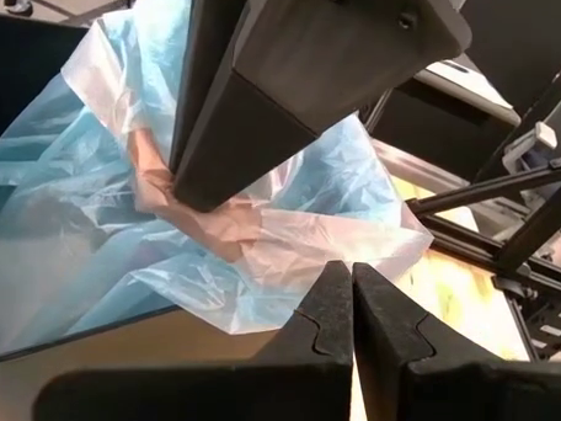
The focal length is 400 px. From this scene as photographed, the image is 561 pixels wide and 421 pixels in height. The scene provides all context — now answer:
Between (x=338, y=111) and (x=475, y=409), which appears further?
(x=338, y=111)

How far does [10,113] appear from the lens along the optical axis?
0.243 meters

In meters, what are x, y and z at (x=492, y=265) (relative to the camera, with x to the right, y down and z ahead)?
(0.354, 0.091, 0.632)

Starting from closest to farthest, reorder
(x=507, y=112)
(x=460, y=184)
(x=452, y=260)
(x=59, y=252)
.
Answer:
(x=59, y=252), (x=452, y=260), (x=507, y=112), (x=460, y=184)

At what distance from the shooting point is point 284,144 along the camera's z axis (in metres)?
0.095

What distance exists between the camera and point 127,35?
128mm

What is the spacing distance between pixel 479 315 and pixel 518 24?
2.102 m

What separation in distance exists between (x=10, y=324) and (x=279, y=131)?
16.5 centimetres

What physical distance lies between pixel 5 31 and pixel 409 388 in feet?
0.857

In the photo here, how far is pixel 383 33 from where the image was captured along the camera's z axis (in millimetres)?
85

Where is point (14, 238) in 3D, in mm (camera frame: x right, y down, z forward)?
(-130, 14, 207)

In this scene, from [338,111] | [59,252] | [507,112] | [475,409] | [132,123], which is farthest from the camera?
[507,112]

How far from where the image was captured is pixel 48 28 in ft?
0.758

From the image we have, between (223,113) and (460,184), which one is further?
(460,184)

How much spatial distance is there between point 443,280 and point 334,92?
552mm

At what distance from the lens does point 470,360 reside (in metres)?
0.055

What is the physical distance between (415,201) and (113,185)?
0.475 meters

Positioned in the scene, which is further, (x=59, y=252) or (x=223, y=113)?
(x=59, y=252)

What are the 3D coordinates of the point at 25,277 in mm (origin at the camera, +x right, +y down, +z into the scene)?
(-117, 31, 194)

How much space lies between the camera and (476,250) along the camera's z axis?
0.644 meters

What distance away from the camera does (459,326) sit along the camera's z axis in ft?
1.686

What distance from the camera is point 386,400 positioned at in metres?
0.069

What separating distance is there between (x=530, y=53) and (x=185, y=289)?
8.405 ft
